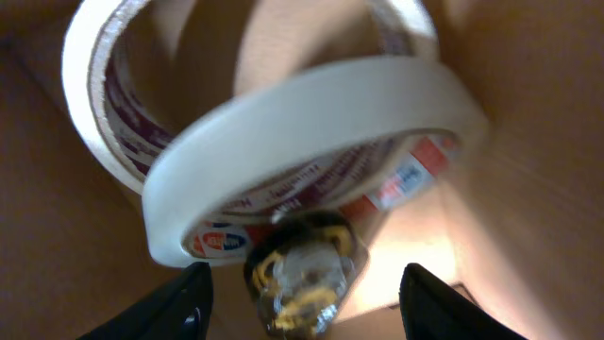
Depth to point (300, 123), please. About 5.6 cm.
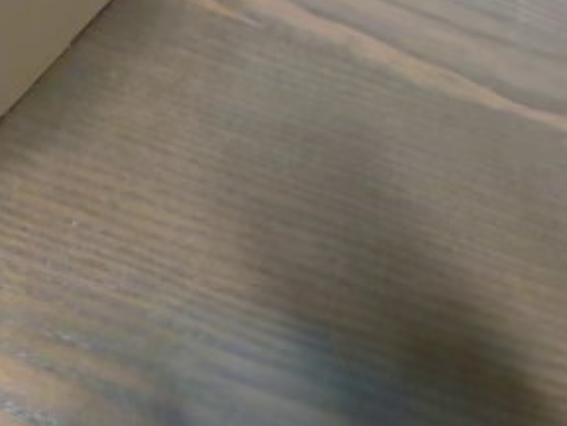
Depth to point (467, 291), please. About 21.9 cm.
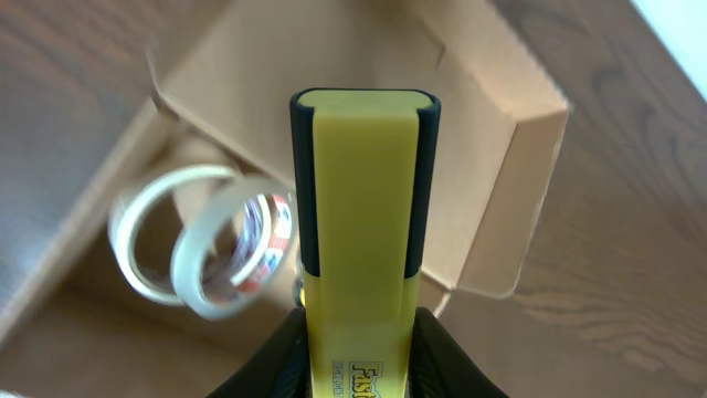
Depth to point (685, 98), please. About 45.3 cm.
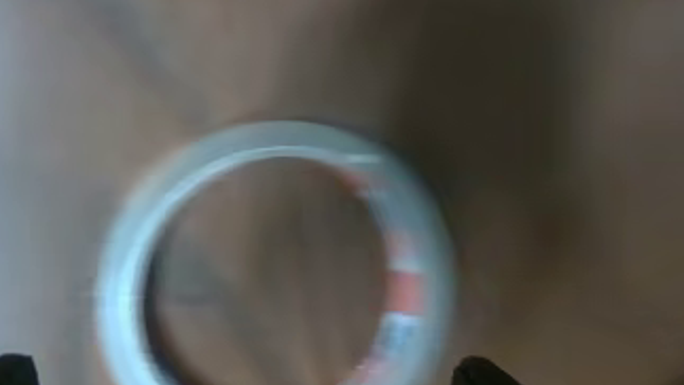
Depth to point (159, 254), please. About 18.4 cm.
